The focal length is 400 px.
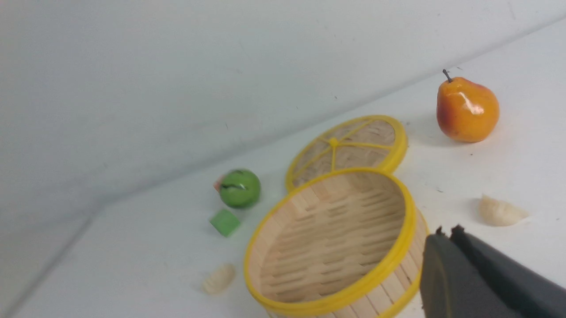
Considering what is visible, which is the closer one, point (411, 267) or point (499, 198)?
point (411, 267)

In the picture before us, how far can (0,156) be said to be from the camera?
110.9cm

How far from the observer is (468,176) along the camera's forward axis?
1.679 ft

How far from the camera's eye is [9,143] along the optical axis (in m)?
1.07

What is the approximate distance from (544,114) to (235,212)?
0.52 meters

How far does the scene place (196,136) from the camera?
973 mm

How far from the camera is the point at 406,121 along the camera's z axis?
26.94 inches

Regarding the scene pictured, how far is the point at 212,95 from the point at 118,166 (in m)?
0.38

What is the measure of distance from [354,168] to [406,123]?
0.19m

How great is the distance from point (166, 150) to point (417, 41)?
2.115 feet

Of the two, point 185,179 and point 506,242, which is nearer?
point 506,242

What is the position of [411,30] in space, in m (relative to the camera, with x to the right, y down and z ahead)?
(0.218, -0.248, 0.734)

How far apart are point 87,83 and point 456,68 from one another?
2.583ft

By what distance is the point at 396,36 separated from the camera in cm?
74.6

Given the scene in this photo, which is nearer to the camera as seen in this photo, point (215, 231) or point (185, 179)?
point (215, 231)

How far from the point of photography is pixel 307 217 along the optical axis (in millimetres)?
577

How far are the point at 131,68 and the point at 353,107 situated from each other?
1.610 feet

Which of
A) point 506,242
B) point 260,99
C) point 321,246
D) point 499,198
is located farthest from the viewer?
point 260,99

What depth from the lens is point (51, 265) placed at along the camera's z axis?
1082 mm

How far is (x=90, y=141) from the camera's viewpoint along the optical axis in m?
1.03

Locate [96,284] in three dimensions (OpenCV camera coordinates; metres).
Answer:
(-0.415, 0.252, 0.861)

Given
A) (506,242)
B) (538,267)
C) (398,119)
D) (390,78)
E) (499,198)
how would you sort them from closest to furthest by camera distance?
(538,267) → (506,242) → (499,198) → (398,119) → (390,78)

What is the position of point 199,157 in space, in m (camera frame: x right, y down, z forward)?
(-0.232, -0.023, 1.016)
